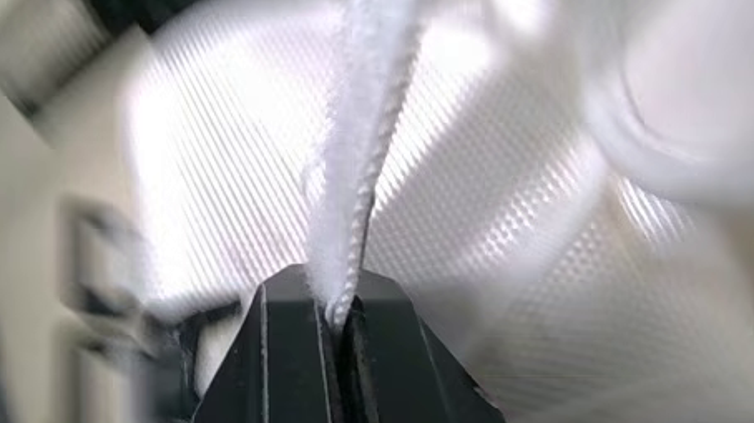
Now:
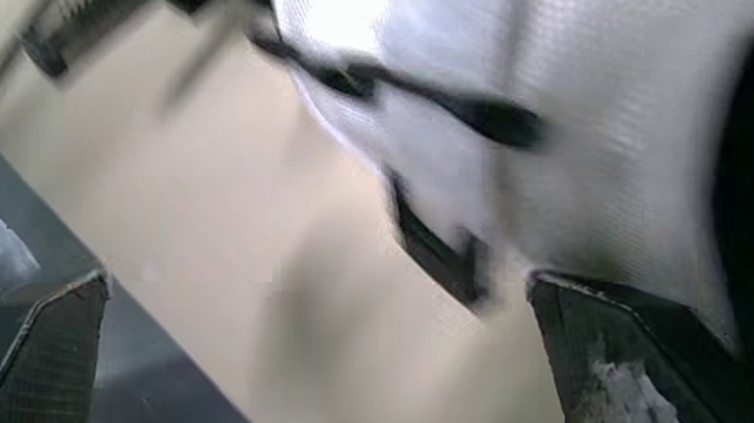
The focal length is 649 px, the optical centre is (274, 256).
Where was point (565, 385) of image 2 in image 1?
on the gripper
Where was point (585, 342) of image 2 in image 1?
on the gripper
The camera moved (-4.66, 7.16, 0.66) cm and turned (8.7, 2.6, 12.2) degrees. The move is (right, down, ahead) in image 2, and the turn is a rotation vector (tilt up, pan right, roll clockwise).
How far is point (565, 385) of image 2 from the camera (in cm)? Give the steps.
In image 1: it moves with the camera, so can't triangulate
Depth by eye ≈ 8.9 cm
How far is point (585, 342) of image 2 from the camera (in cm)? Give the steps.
In image 1: it moves with the camera, so can't triangulate
Depth by eye ≈ 8.2 cm
